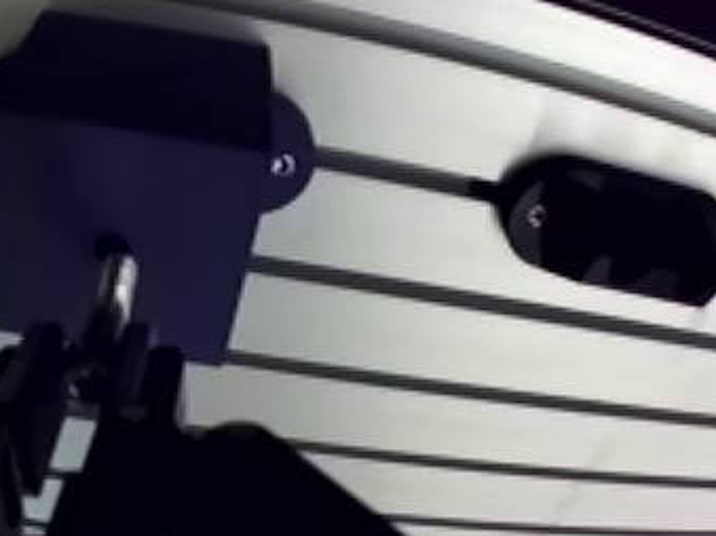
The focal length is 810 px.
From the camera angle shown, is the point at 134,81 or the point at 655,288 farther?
the point at 655,288

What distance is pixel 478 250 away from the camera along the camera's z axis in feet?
1.015

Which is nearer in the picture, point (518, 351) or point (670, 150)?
point (670, 150)

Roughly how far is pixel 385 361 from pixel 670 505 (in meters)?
0.224

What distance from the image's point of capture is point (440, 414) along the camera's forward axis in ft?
1.201

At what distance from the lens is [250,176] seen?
0.200 m

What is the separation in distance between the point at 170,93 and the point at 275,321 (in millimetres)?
134

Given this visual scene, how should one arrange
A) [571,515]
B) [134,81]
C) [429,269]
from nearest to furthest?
[134,81], [429,269], [571,515]

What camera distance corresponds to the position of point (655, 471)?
41.3cm

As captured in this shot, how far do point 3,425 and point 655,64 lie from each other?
0.784 ft

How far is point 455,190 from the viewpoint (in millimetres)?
298

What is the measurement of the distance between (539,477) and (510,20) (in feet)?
0.809

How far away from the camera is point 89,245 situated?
208mm

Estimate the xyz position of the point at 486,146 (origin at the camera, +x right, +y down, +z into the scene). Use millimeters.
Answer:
(46, -42, 282)

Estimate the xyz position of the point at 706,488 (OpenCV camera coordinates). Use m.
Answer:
(0.209, 0.127, 0.434)

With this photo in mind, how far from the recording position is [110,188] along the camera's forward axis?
19.8cm

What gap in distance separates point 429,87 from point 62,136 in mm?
127

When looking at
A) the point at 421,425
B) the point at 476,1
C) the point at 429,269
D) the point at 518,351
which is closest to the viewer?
the point at 476,1

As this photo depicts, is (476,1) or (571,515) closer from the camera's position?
(476,1)

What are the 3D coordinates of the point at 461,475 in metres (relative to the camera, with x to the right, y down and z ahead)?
(0.054, 0.104, 0.398)

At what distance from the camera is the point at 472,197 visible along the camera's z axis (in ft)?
0.973

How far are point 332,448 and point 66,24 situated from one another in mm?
233

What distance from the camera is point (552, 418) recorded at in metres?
0.376
